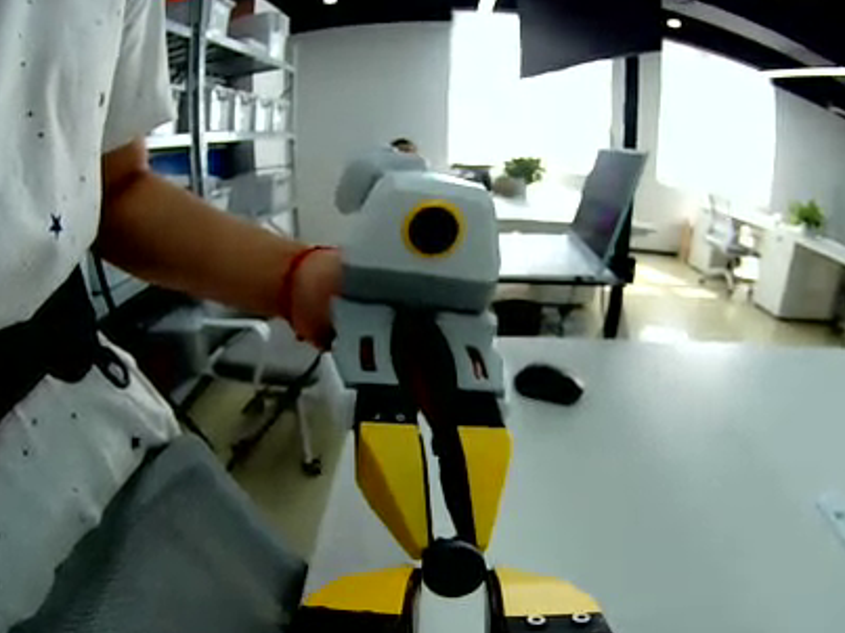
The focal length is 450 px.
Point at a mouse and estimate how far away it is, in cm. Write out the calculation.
Location: (539, 382)
Endpoints: (517, 376), (582, 392)
Apparent size = sqrt((582 - 517)**2 + (392 - 376)**2) = 67 px
Physical size ~ 9.4 cm
Depth = focal length * physical size / apparent size = 450 * 9.4 / 67 = 63.1 cm
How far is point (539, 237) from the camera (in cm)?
104.1
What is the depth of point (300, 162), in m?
3.86
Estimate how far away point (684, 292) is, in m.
3.53
